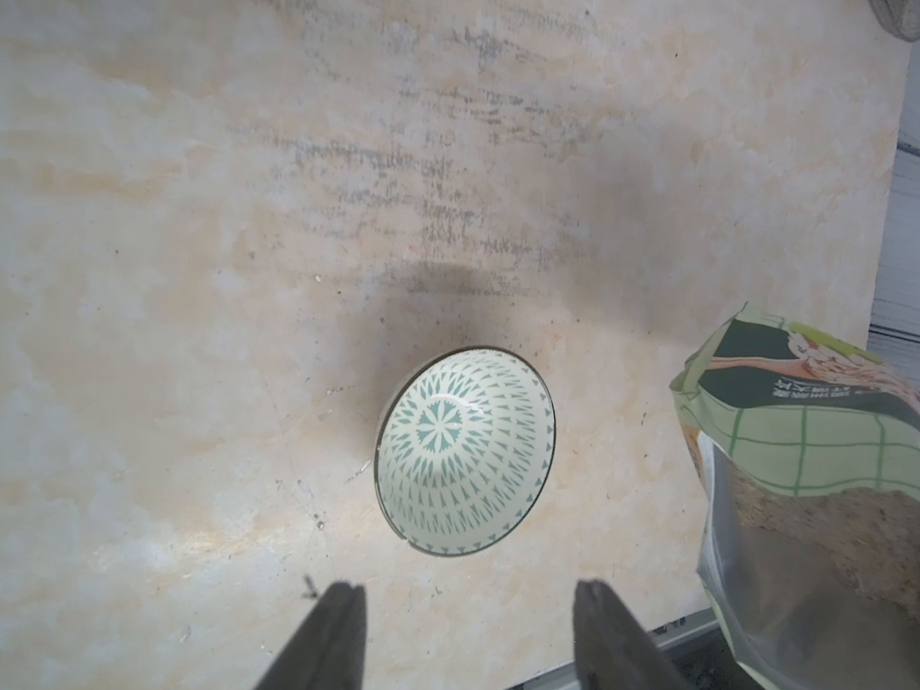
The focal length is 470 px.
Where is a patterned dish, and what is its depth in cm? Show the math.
Position in the image: (469, 423)
Edges: (380, 431), (548, 470)
Span in the image = √((548 − 380)² + (470 − 431)²) = 172 px
Physical span ≈ 10.7 cm
Distance from the camera = focal length × physical span ÷ span in the image = 470 × 10.7 ÷ 172 = 29.2 cm
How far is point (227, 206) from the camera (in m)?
0.25
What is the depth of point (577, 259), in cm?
36.3
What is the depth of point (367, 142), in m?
0.28
